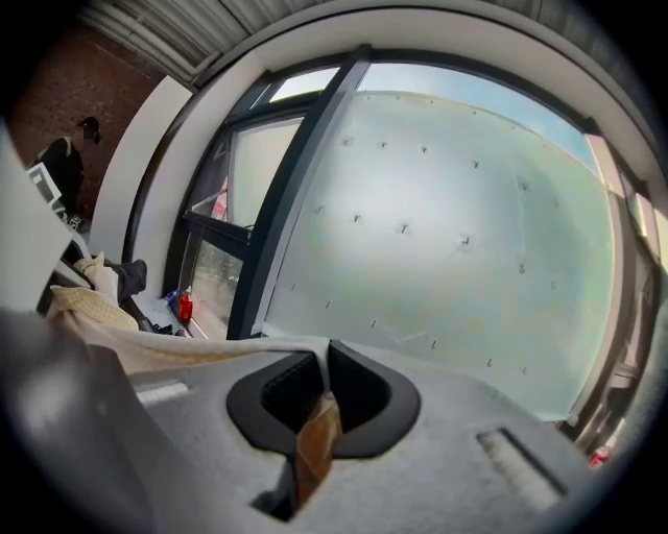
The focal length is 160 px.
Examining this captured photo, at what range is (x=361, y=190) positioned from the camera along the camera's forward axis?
0.533 metres

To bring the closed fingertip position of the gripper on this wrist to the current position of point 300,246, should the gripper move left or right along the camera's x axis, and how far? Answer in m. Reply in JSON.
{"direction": "left", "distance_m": 0.122}

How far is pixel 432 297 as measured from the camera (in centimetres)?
41.9

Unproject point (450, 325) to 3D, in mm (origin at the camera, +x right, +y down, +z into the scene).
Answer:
(342, 184, 389)

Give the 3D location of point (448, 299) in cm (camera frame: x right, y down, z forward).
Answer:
(33.5, 10.6, 40.1)

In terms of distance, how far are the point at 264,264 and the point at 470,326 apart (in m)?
0.686

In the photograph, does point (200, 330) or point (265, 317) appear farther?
point (200, 330)

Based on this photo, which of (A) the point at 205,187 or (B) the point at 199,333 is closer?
(B) the point at 199,333

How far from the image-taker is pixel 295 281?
0.581 meters

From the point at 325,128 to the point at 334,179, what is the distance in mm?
219

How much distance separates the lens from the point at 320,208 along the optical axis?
580 millimetres

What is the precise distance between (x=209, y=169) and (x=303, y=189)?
0.876 meters

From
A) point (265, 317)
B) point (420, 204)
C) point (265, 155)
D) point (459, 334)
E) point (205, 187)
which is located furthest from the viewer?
point (205, 187)

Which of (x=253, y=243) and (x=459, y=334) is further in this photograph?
(x=253, y=243)

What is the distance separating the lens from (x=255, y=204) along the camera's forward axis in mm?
717

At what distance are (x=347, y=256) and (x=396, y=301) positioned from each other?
0.214 m

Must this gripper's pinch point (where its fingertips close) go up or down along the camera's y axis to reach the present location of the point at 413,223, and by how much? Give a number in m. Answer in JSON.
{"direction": "up", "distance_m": 0.179}

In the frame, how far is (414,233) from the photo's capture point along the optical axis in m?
0.457

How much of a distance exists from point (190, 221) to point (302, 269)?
2.964 feet

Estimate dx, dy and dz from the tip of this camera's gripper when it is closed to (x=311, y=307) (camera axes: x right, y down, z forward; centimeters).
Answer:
(-7.3, 10.2, 44.3)

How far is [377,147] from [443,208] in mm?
344

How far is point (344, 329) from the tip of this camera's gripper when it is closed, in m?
0.429

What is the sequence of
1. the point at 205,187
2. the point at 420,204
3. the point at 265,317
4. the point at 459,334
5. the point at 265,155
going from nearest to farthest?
the point at 459,334 → the point at 420,204 → the point at 265,317 → the point at 265,155 → the point at 205,187

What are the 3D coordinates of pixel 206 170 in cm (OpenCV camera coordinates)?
(-86.9, -63.3, 80.9)

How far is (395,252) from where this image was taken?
0.473m

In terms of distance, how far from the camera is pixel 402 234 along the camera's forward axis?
0.471m

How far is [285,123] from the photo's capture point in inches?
27.24
